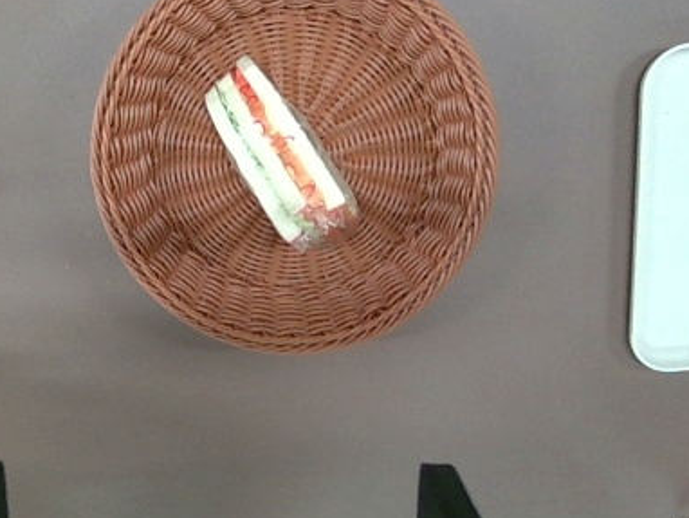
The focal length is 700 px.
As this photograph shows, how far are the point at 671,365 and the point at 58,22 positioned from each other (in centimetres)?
57.3

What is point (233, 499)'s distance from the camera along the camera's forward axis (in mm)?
633

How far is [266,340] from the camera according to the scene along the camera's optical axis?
537 millimetres

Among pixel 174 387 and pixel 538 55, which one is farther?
pixel 174 387

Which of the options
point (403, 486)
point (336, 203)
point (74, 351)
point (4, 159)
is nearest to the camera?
point (336, 203)

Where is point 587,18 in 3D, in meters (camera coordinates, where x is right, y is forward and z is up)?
(0.181, 0.546, 0.181)

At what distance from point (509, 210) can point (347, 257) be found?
0.137 m

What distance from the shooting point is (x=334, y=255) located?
56.8 cm

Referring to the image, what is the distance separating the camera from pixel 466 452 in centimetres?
63.6

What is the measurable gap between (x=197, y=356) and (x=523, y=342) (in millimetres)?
278

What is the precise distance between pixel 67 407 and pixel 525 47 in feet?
1.589

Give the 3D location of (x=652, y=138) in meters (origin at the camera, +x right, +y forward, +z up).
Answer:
(0.238, 0.572, 0.095)

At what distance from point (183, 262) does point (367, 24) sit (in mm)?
230

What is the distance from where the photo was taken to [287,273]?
56.8 cm

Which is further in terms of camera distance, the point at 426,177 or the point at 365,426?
the point at 365,426

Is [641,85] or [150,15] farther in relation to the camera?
[641,85]

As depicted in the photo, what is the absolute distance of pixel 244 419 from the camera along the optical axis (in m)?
0.613

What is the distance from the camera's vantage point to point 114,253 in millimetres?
566

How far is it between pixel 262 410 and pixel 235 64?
0.968 feet

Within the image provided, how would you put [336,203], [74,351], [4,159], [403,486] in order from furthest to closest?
[403,486] > [74,351] > [4,159] > [336,203]

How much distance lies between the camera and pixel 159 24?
469 mm

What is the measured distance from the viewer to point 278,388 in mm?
608

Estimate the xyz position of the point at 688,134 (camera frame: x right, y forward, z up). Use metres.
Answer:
(0.266, 0.573, 0.097)
